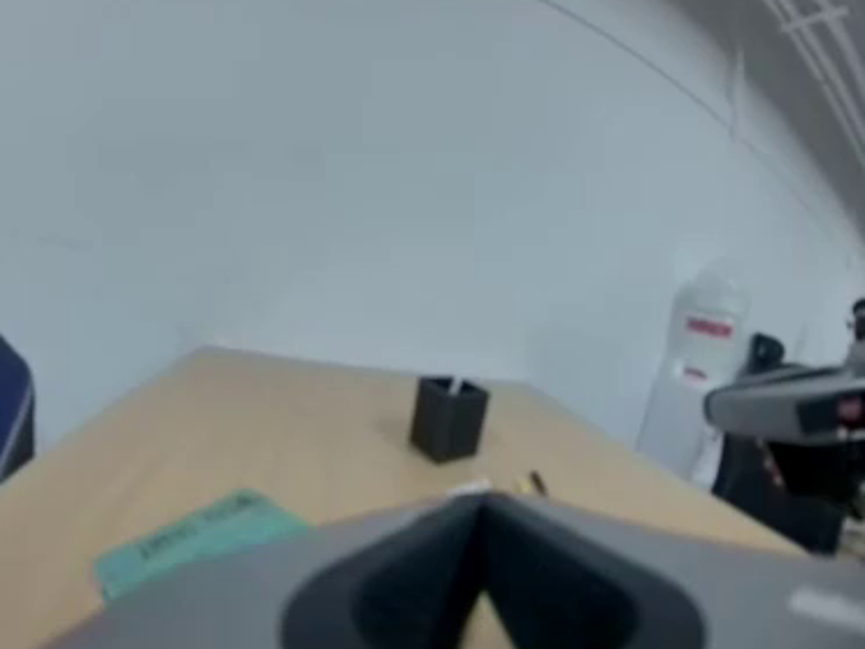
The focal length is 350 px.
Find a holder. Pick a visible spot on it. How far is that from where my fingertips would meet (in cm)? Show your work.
Where the fingertips would meet: at (501, 481), depth ≈ 11.0 cm
Holder: at (449, 417), depth ≈ 50.5 cm
Forward = object depth − fingertip depth = 50.5 − 11.0 = 39.5 cm
Right of the fingertips ≈ -4.9 cm
Down from the fingertips ≈ 9.0 cm
Distance = √(forward² + right² + down²) = √(39.5² + (-4.9)² + 9.0²) = 40.8 cm
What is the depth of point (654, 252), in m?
1.30
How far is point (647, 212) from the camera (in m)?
1.25
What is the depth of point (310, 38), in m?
0.74
